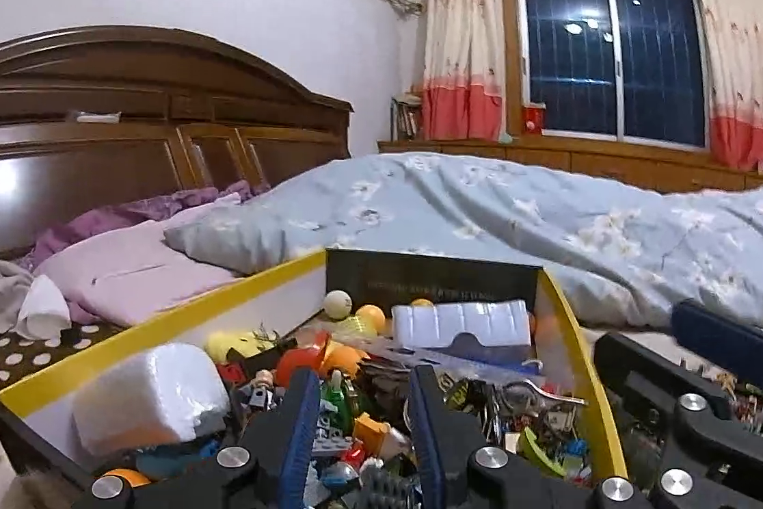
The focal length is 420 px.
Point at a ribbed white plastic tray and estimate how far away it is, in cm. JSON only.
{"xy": [461, 321], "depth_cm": 33.3}
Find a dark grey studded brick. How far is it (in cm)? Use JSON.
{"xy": [387, 502], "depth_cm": 14.1}
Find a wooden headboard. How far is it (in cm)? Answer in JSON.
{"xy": [92, 138], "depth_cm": 80.9}
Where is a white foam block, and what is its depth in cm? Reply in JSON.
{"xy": [148, 404], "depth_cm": 18.6}
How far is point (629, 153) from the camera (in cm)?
200.7
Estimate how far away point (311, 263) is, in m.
0.577
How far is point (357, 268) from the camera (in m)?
0.603
